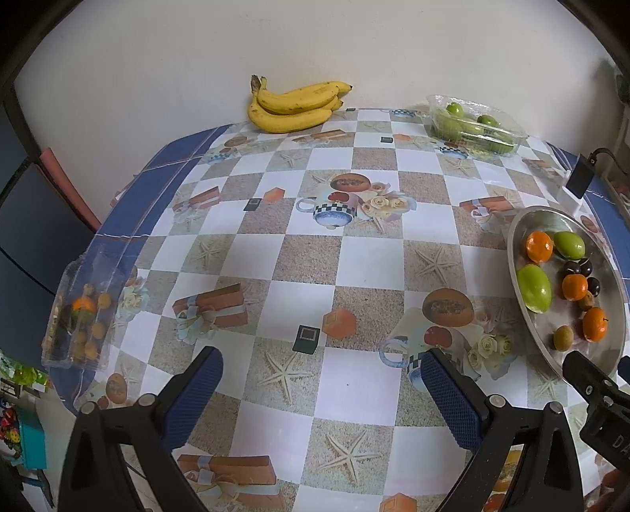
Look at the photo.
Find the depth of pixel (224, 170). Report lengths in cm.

Maybe 39.6 cm.

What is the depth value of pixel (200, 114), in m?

Roughly 0.528 m from the viewpoint.

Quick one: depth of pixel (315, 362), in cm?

19.2 cm or so.

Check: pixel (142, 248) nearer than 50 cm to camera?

yes

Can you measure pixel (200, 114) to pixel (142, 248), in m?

I'd say 0.424 m.

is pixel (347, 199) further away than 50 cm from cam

no

